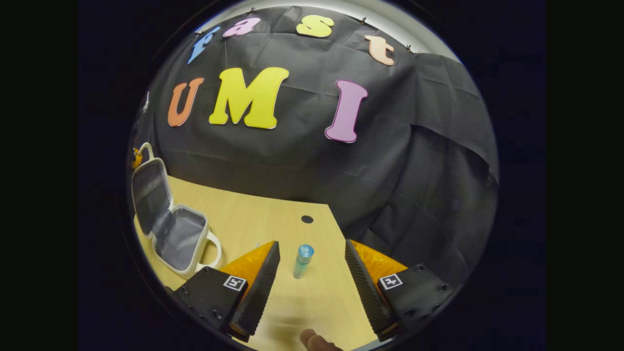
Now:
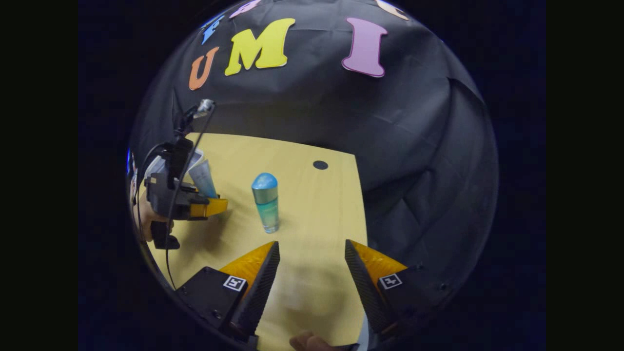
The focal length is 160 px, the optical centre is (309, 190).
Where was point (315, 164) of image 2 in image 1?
[302, 218]
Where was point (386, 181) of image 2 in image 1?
[355, 220]
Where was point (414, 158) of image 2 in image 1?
[376, 199]
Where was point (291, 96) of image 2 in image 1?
[277, 157]
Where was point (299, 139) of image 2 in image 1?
[282, 195]
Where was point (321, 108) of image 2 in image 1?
[302, 169]
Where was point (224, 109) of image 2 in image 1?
[209, 162]
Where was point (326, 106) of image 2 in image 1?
[307, 166]
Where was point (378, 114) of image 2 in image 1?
[349, 170]
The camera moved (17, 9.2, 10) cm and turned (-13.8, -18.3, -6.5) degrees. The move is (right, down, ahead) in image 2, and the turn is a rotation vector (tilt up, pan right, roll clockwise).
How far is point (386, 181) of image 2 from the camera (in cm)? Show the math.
Match in image 1: (355, 220)
Lens distortion: too large to triangulate
Depth ≈ 74.6 cm
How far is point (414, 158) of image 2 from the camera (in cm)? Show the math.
Match in image 1: (376, 199)
Lens distortion: too large to triangulate
Depth ≈ 61.2 cm
